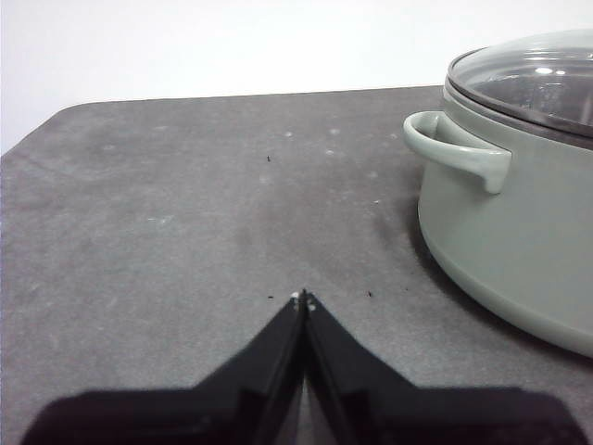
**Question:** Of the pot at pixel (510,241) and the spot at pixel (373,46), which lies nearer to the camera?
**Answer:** the pot at pixel (510,241)

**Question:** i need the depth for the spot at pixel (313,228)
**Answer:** 38.2 centimeters

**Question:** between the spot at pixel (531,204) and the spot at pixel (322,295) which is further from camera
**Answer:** the spot at pixel (322,295)

